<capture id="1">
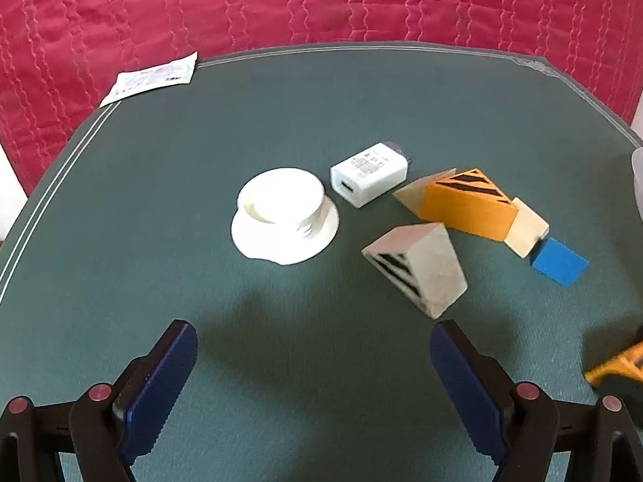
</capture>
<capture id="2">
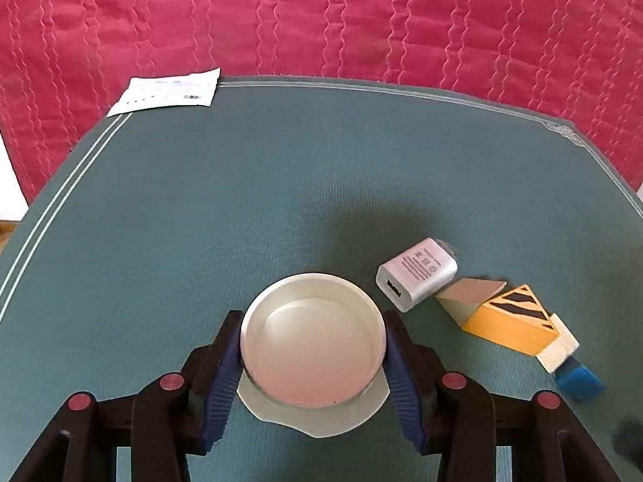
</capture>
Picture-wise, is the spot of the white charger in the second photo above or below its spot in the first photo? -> below
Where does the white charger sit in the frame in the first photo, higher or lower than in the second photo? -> higher
